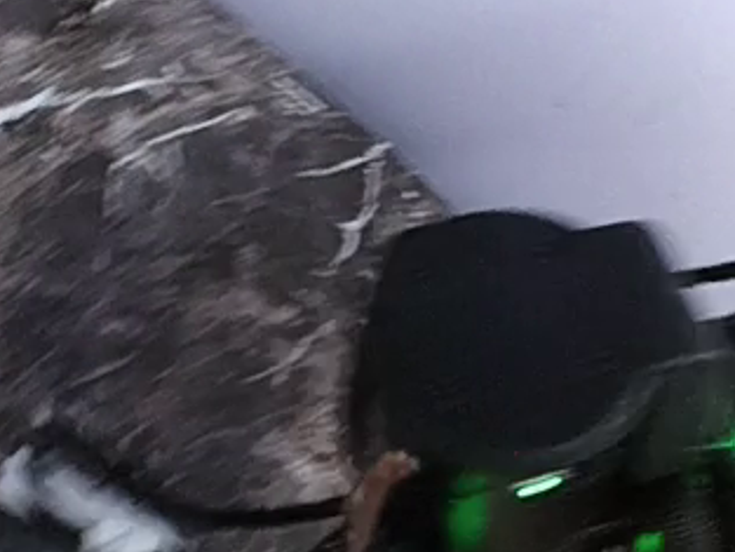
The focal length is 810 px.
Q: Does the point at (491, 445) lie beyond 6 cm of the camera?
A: yes
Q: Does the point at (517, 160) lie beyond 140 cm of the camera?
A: no
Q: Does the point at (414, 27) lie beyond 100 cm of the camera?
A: no
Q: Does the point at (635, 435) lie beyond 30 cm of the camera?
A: no
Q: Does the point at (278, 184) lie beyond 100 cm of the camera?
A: no
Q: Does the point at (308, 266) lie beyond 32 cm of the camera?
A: yes
